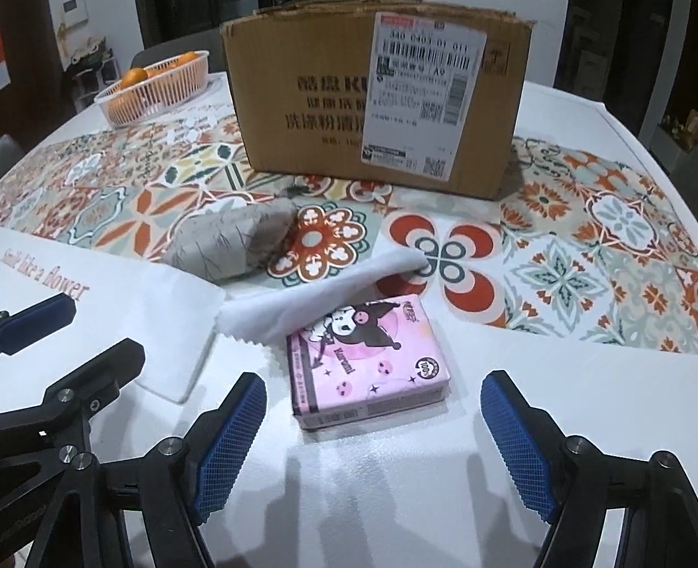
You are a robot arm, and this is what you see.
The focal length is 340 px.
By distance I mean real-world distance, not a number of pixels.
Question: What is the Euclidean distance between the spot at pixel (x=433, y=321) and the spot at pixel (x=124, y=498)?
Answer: About 17 cm.

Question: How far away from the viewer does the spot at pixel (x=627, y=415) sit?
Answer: About 14 cm.

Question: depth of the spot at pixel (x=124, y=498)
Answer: About 6 cm.

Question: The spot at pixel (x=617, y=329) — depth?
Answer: About 18 cm.

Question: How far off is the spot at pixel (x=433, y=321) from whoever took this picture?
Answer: About 19 cm.

